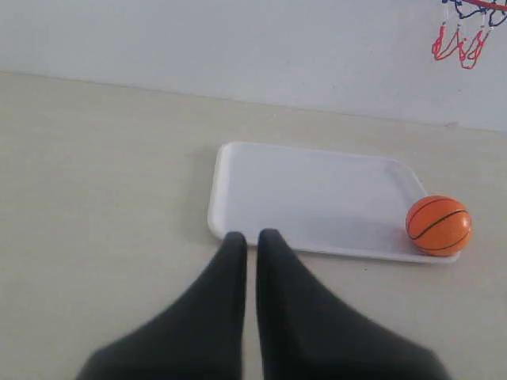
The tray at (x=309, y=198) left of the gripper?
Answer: No.
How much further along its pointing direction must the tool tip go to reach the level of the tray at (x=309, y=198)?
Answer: 32.0 cm.
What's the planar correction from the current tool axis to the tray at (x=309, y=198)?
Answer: Right: 6.6 cm; down: 11.9 cm.
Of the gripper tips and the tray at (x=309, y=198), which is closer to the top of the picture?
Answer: The tray at (x=309, y=198).
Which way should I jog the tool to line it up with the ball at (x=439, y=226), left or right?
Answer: Right.
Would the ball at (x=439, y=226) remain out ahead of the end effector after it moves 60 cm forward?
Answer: No.
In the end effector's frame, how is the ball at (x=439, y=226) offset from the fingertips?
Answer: Right: 17.4 cm; down: 10.5 cm; forward: 22.8 cm.
